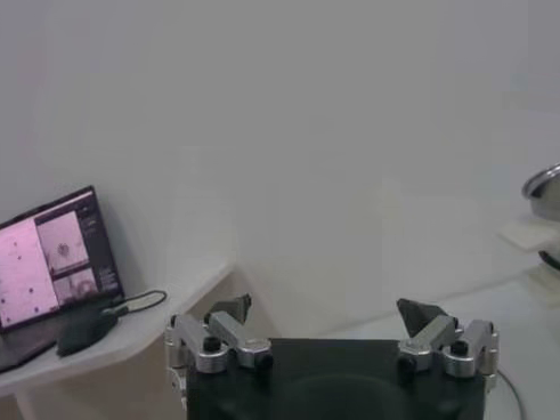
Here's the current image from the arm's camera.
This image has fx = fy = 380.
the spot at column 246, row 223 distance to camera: 30.8 inches
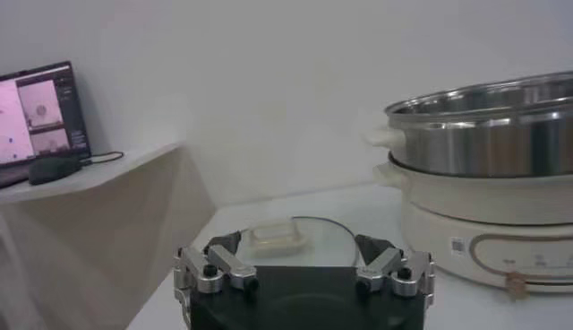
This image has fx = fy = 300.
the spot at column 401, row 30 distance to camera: 26.3 inches
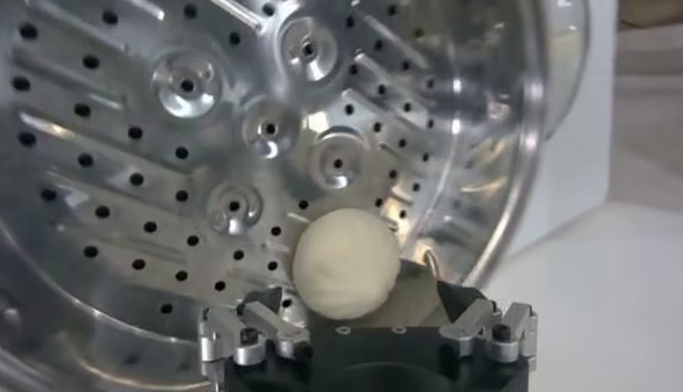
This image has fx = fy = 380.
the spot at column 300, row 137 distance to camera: 9.5 inches
